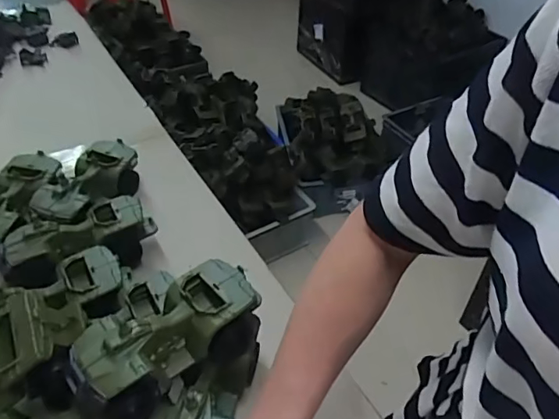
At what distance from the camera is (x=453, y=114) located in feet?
1.041

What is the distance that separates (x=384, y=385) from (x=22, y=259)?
1.811ft

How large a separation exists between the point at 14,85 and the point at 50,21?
0.824 feet

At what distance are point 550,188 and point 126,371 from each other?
357 mm

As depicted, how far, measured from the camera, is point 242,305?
19.10 inches

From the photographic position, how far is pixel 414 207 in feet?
1.130

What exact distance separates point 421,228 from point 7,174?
0.623 meters

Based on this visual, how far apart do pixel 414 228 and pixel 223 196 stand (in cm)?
107.5

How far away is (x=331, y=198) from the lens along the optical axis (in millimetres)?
1676

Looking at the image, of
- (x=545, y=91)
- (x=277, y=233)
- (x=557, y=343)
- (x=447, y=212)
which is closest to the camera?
(x=557, y=343)

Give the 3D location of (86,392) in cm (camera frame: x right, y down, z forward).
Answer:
(-16.4, 15.4, 42.4)

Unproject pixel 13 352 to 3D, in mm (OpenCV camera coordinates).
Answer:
(-244, 131, 460)

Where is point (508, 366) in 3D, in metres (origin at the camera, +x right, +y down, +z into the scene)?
(0.116, 0.079, 0.253)

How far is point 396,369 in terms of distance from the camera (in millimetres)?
789

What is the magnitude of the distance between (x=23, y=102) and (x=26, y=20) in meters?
0.241

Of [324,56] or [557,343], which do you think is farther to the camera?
[324,56]

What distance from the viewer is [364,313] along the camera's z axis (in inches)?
15.91

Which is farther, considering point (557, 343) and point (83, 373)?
point (83, 373)

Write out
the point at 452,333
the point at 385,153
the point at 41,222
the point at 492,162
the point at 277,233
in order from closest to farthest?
1. the point at 492,162
2. the point at 41,222
3. the point at 452,333
4. the point at 277,233
5. the point at 385,153

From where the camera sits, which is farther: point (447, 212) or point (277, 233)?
point (277, 233)

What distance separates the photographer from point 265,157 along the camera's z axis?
5.134ft

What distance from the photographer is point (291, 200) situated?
1.539 metres

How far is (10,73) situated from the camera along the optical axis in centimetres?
107.1
